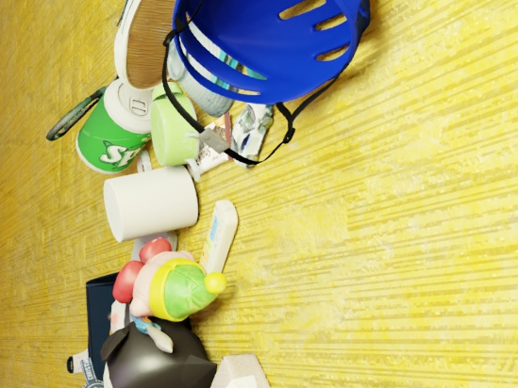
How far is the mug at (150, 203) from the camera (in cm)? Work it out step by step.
Opposite edges: (106, 212), (197, 193)
Real size ≈ 11.6 cm
Size in pixels = √((197 - 106)² + (212 - 193)²) = 93 px
Focal length ≈ 870 px
Distance from the camera = focal length · real size / size in pixels = 870 · 11.6 / 93 = 108.5 cm
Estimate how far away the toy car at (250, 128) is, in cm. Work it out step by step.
Opposite edges: (260, 104), (239, 153)
Real size ≈ 5.7 cm
Size in pixels = √((260 - 239)² + (153 - 104)²) = 53 px
Distance from the camera = focal length · real size / size in pixels = 870 · 5.7 / 53 = 93.6 cm
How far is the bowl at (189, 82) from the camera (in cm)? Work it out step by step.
Opposite edges: (211, 41), (211, 116)
Real size ≈ 8.7 cm
Size in pixels = 116 - 41 = 75 px
Distance from the camera = focal length · real size / size in pixels = 870 · 8.7 / 75 = 100.9 cm
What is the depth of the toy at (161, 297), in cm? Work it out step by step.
Opposite edges: (181, 251), (111, 335)
Real size ≈ 12.4 cm
Size in pixels = √((181 - 111)² + (335 - 251)²) = 109 px
Distance from the camera = focal length · real size / size in pixels = 870 · 12.4 / 109 = 99.0 cm
